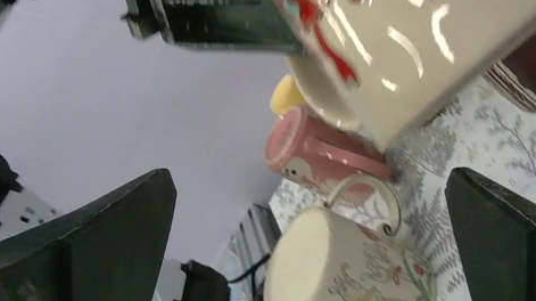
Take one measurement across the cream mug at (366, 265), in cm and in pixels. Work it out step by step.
Actual span ~ 13.9 cm
Endpoints: (281, 236), (435, 290)
Apparent span = sqrt((435 - 281)**2 + (290 - 236)**2) = 163 px
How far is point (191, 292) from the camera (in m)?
0.530
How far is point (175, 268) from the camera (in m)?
0.542
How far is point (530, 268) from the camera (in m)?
0.094
